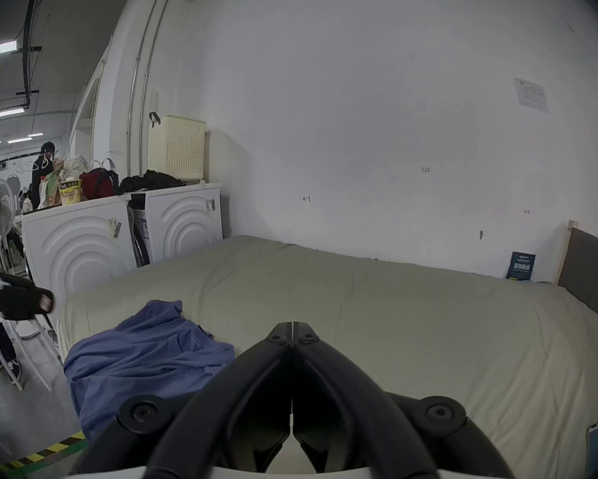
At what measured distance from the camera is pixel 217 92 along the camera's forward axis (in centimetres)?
135.0

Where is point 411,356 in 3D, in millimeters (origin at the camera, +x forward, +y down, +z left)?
(413, 272, -263)

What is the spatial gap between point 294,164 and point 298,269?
0.652 meters

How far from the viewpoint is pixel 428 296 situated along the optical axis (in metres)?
0.670

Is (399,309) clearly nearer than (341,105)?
Yes

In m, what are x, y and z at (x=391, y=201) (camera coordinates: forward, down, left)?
(1.024, -0.189, -0.469)

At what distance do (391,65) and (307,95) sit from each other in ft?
1.676

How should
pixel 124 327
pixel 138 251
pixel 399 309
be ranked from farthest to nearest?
1. pixel 138 251
2. pixel 399 309
3. pixel 124 327

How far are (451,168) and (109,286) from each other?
5.220 ft

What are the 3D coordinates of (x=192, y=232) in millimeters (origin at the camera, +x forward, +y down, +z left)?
(1213, -39, 647)

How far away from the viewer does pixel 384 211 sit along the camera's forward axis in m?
1.049

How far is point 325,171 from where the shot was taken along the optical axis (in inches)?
45.19

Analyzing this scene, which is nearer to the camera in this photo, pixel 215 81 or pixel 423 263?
pixel 423 263

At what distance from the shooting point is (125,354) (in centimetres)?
35.5

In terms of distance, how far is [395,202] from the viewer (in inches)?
39.89

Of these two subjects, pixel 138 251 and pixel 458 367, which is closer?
pixel 458 367

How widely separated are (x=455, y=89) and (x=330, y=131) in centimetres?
72.8

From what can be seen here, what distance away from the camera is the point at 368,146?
100.7cm

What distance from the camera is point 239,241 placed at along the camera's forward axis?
4.075 feet

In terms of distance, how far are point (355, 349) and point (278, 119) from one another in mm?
1267

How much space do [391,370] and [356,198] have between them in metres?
0.885

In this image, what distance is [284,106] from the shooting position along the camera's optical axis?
1.152 m

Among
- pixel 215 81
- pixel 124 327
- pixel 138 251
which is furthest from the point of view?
pixel 215 81
